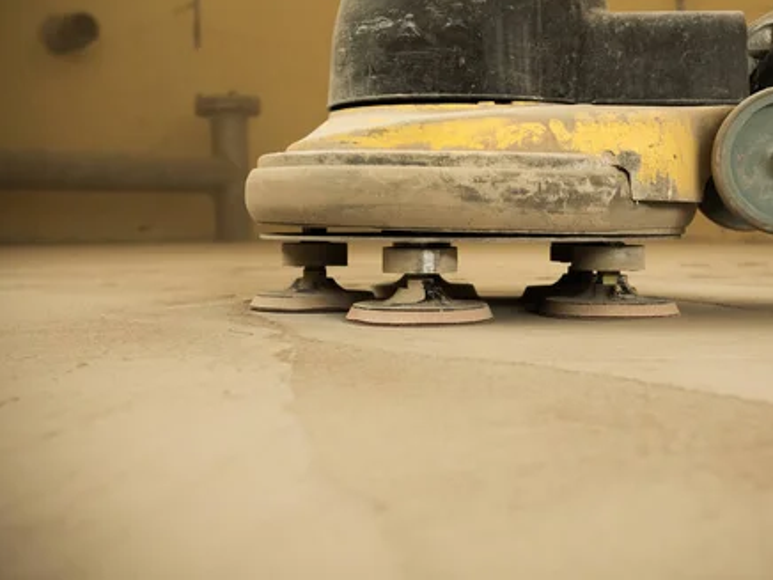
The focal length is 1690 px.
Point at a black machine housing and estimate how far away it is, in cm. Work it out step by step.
Pixel: (518, 34)
Edges: (337, 16), (745, 55)
Size in the image = sqrt((745 - 337)^2 + (55 - 16)^2) = 410 px
Actual size ≈ 36.7 cm
Distance = focal length * actual size / size in the image = 1690 * 36.7 / 410 = 151.3 cm
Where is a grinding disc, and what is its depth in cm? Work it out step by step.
Pixel: (419, 307)
Edges: (350, 309), (488, 305)
Size in the image = sqrt((488 - 350)^2 + (309 - 305)^2) = 138 px
Actual size ≈ 12.0 cm
Distance = focal length * actual size / size in the image = 1690 * 12.0 / 138 = 147.0 cm
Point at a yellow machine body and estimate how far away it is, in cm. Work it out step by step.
Pixel: (491, 171)
Edges: (247, 185), (708, 164)
Size in the image = sqrt((708 - 247)^2 + (185 - 164)^2) = 461 px
Actual size ≈ 39.8 cm
Distance = focal length * actual size / size in the image = 1690 * 39.8 / 461 = 145.9 cm
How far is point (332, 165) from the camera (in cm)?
145.2
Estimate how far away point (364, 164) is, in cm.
144.1
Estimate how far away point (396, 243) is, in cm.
147.5
